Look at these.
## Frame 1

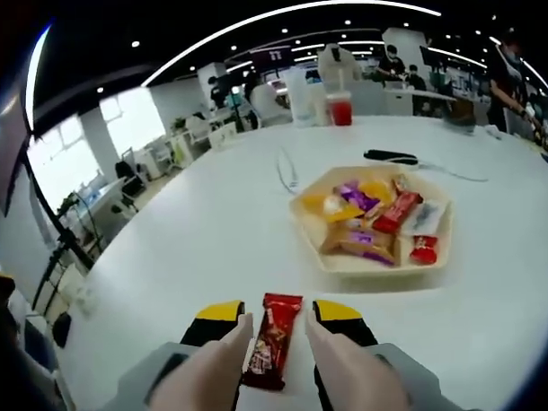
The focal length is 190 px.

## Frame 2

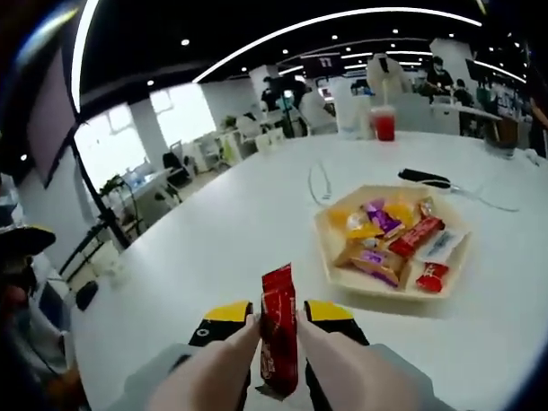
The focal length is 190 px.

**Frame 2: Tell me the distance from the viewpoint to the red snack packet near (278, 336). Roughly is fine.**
4 inches

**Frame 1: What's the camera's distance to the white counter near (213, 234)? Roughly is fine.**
12 inches

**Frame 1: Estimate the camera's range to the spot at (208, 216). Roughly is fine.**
13 inches

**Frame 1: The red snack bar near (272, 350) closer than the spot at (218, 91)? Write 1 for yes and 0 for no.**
1

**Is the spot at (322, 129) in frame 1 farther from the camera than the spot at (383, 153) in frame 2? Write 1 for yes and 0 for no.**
1

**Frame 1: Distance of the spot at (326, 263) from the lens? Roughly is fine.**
7 inches

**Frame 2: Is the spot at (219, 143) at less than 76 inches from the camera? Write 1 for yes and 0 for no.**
0

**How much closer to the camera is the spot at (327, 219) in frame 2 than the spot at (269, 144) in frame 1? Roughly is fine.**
14 inches

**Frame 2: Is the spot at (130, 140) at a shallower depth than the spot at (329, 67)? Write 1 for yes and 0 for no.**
0

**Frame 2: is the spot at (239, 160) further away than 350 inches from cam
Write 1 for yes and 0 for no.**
0

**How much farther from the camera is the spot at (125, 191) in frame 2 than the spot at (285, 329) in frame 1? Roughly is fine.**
64 inches

